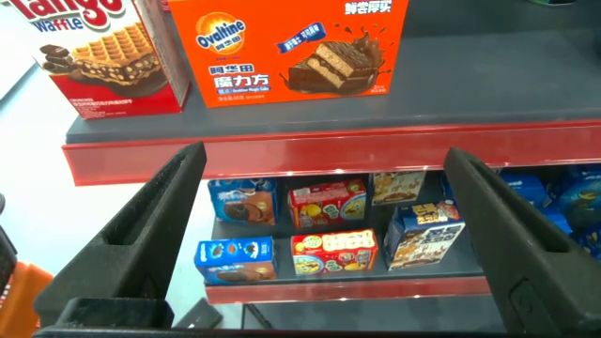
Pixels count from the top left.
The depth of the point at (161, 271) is 3.5 in.
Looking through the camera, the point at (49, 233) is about 48.5 in away.
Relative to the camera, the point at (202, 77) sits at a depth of 9.9 in.
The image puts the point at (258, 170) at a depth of 10.5 in.
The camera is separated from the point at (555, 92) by 11.1 in.
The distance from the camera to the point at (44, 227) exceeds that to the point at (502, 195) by 45.1 in.
